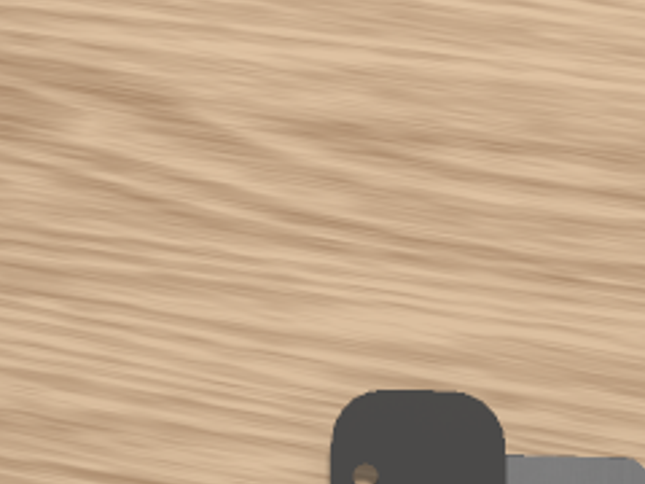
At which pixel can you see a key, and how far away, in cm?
(444, 479), 18.3 cm

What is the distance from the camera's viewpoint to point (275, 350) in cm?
18.9

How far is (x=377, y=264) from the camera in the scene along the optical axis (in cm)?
19.1

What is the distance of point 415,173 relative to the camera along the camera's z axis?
0.193 meters

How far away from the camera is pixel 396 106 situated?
7.67 inches

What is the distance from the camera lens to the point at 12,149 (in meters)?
0.195

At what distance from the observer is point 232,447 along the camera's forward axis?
0.614 ft

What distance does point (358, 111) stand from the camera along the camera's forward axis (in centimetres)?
19.5

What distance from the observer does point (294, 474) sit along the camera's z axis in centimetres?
18.6
